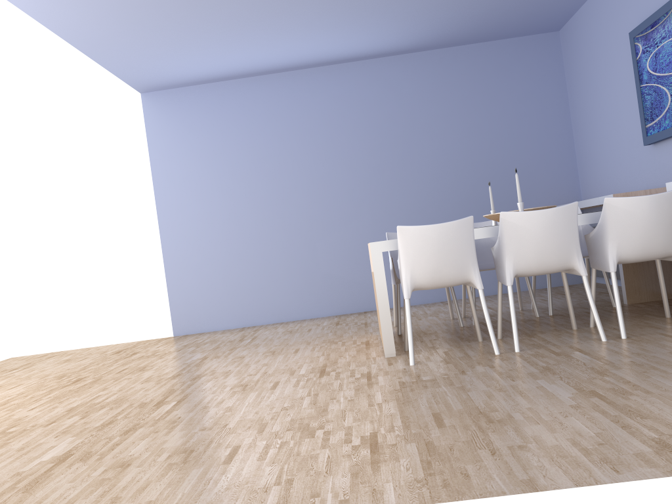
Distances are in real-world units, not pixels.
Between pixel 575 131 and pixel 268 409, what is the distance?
4.86 metres

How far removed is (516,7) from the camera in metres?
5.36

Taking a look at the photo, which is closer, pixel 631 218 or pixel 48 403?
pixel 631 218

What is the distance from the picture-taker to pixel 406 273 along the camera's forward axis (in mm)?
3381

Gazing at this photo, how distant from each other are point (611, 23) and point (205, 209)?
4307mm

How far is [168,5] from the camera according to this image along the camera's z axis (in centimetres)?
439

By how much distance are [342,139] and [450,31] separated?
60.3 inches

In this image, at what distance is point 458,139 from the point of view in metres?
6.25

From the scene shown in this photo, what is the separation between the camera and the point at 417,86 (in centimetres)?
626

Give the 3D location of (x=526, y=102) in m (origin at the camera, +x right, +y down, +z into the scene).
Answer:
(2.04, -1.59, 6.21)

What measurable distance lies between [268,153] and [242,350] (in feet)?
8.18

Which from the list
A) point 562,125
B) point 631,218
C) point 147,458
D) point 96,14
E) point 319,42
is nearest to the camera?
point 147,458

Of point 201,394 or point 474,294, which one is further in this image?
point 474,294

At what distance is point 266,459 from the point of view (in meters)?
2.06

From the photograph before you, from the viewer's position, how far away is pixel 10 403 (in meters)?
3.77

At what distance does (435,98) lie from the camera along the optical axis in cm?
626

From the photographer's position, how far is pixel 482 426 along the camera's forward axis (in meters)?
2.10

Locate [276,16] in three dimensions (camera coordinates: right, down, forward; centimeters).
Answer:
(-50, -196, 485)

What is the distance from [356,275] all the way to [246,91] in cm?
234

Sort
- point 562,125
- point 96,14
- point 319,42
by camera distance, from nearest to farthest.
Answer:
point 96,14, point 319,42, point 562,125

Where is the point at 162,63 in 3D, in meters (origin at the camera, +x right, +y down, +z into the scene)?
(-1.66, -1.81, 5.57)

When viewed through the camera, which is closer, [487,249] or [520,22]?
[487,249]

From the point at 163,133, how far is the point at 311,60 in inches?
71.0
